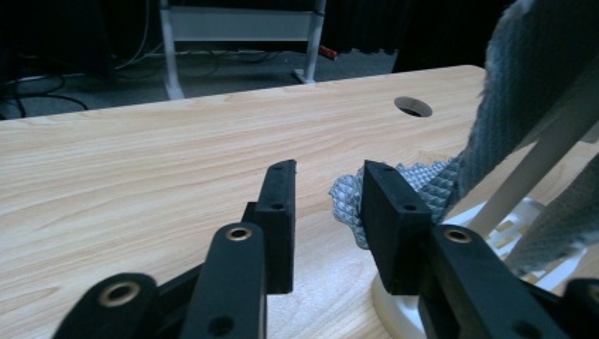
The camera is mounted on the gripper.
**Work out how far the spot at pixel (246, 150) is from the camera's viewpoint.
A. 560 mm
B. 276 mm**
B

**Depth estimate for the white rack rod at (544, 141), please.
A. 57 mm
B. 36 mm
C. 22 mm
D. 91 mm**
D

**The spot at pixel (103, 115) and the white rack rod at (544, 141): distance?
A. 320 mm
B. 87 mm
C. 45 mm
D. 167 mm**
A

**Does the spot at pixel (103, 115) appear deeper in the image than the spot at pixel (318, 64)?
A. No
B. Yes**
A

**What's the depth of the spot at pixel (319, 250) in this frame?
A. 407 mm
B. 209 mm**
B

